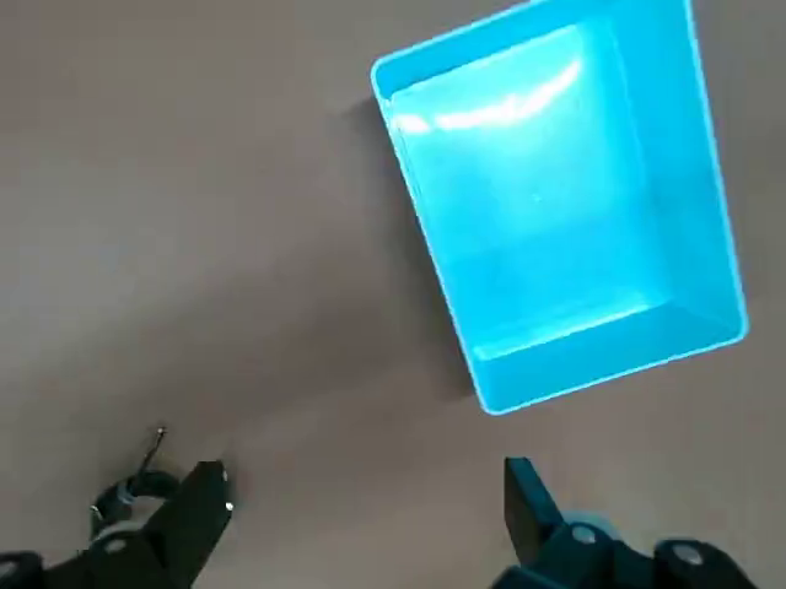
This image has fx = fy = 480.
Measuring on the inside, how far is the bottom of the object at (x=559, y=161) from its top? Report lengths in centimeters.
9.2 cm.
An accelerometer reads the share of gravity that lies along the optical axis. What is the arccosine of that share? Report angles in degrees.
15 deg.
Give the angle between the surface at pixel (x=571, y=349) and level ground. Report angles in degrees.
84 deg.
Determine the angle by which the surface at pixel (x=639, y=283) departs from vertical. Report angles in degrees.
89 deg.
